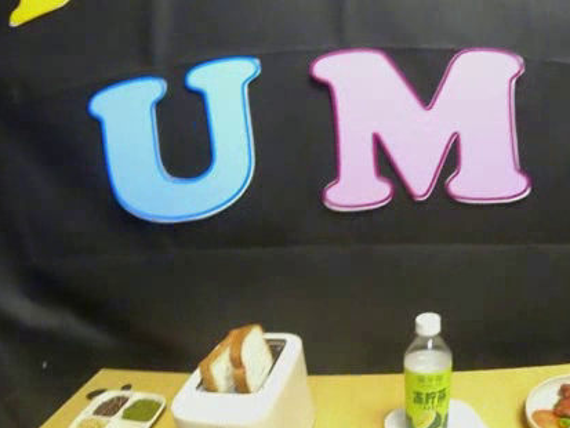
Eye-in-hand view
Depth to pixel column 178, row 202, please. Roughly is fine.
Around 85cm.

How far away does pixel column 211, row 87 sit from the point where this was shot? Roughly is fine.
I'd say 80cm.

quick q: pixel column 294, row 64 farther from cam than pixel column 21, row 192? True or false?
false

